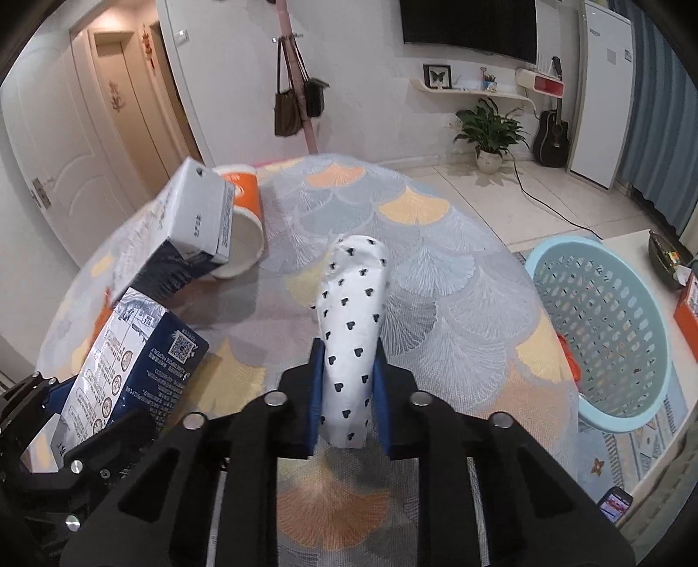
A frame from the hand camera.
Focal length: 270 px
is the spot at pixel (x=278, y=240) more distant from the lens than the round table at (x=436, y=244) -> yes
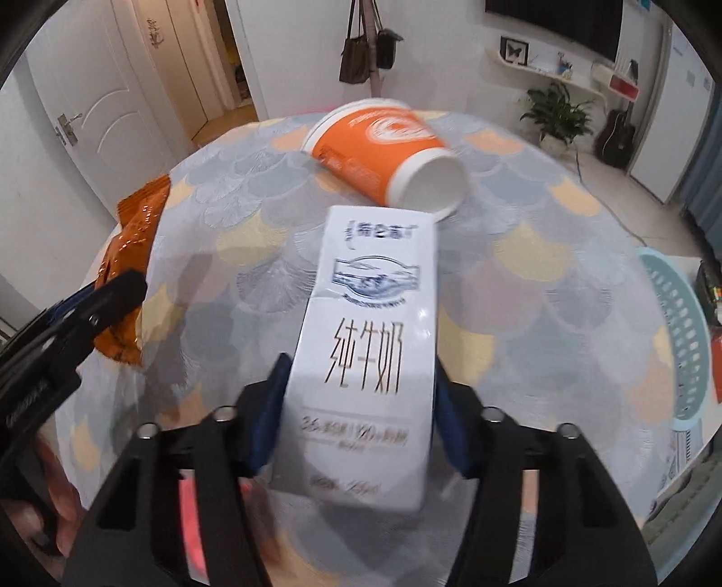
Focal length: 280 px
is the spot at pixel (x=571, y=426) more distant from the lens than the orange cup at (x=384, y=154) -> no
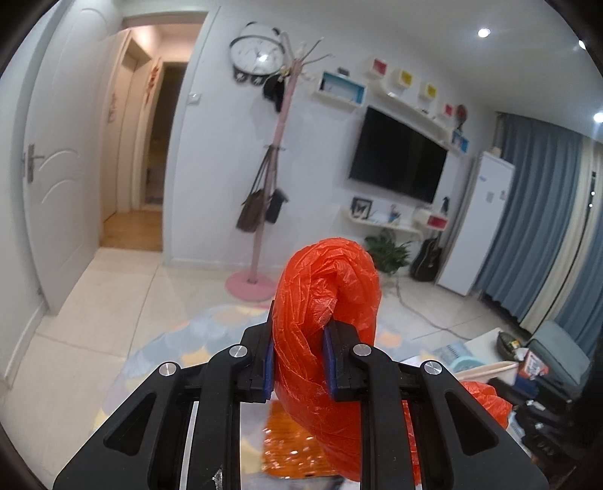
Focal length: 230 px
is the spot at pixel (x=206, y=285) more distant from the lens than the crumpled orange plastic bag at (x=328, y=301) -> yes
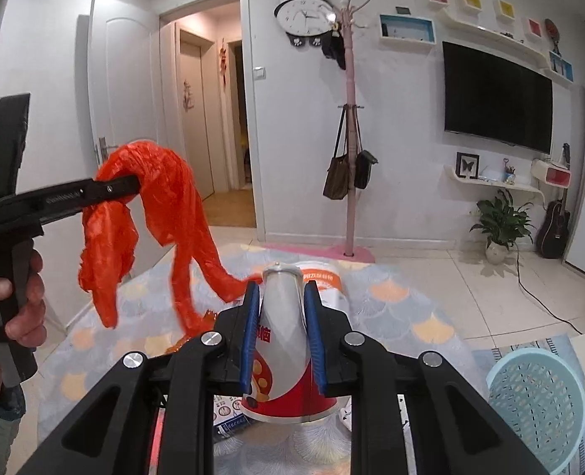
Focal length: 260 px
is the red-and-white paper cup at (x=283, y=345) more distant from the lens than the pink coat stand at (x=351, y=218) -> no
